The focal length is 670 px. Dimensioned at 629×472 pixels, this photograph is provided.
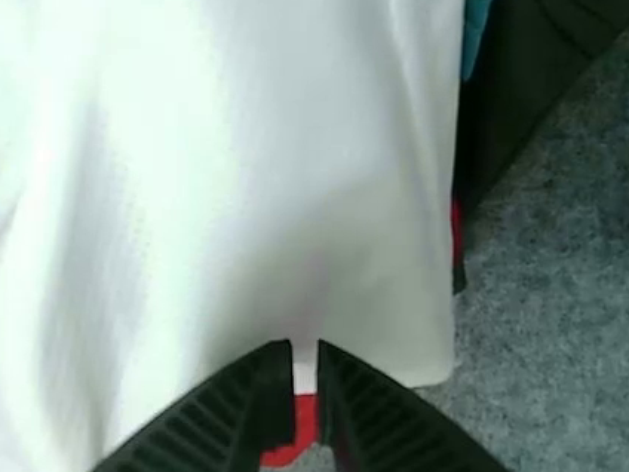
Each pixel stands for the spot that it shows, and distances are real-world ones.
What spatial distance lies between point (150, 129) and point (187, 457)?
1.79 inches

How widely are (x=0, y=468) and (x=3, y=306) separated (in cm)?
3.6

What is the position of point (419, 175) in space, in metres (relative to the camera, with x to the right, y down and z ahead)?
(0.017, -0.010, 0.108)

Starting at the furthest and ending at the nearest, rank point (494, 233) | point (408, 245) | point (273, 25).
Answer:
point (494, 233) → point (408, 245) → point (273, 25)

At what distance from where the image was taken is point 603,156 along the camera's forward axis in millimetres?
159

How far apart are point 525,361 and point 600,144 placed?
0.189ft

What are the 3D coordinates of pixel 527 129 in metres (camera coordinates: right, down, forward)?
(0.047, -0.024, 0.149)

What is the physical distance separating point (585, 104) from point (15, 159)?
12.5 cm

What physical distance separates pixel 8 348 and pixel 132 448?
2.3cm

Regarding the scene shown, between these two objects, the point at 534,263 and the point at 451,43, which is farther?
the point at 534,263

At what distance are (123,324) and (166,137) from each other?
30 mm

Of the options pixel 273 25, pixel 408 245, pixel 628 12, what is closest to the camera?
pixel 273 25

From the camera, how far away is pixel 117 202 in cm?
9.4

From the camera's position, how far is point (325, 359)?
0.385ft

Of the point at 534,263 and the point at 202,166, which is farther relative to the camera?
the point at 534,263

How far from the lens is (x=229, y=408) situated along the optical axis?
10.3 cm

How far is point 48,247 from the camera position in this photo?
9.3 cm

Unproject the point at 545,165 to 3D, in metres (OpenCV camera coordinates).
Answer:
(0.056, -0.017, 0.161)

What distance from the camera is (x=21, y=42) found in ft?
0.280

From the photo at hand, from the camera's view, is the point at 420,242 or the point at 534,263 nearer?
the point at 420,242

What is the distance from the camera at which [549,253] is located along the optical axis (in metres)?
0.166

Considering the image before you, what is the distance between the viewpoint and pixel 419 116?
0.105m

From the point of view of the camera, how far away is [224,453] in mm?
94
